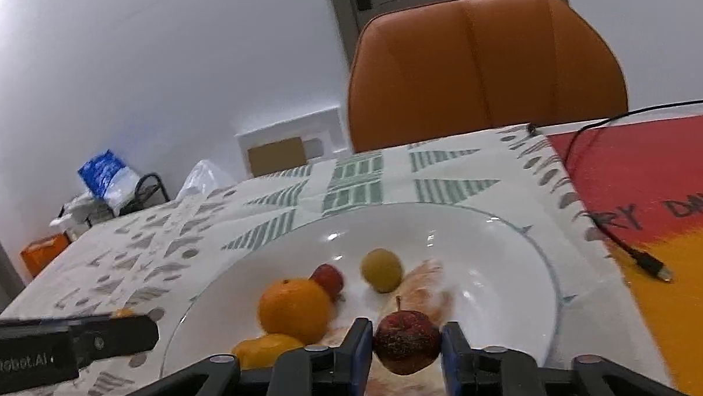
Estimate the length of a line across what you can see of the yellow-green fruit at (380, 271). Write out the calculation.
Actual size ≈ 2.4 cm
Opposite edges: (369, 283), (396, 256)
Size in the image = √((396 − 369)² + (283 − 256)²) = 38 px
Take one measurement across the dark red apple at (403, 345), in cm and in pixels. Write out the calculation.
Actual size ≈ 2.0 cm
Opposite edges: (388, 369), (425, 314)
Size in the image = √((425 − 388)² + (369 − 314)²) = 66 px
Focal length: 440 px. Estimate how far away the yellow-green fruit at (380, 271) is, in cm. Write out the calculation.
Distance from the camera = focal length × actual size ÷ size in the image = 440 × 2.4 ÷ 38 = 27.8 cm
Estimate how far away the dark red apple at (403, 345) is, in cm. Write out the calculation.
Distance from the camera = focal length × actual size ÷ size in the image = 440 × 2.0 ÷ 66 = 13.3 cm
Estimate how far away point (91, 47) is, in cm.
150.9
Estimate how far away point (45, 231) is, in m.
1.952
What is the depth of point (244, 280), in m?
0.273
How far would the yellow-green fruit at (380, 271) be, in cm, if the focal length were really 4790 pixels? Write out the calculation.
Distance from the camera = focal length × actual size ÷ size in the image = 4790 × 2.4 ÷ 38 = 302.5 cm
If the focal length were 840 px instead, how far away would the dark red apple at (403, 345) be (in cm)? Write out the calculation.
Distance from the camera = focal length × actual size ÷ size in the image = 840 × 2.0 ÷ 66 = 25.5 cm
